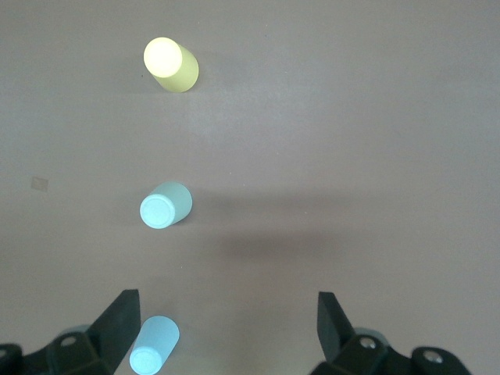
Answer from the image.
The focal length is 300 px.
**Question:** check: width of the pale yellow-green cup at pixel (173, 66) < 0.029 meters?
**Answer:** no

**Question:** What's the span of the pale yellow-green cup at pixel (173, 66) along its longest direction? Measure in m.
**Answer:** 0.095 meters

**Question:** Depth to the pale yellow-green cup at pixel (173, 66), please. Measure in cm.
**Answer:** 44.1 centimeters

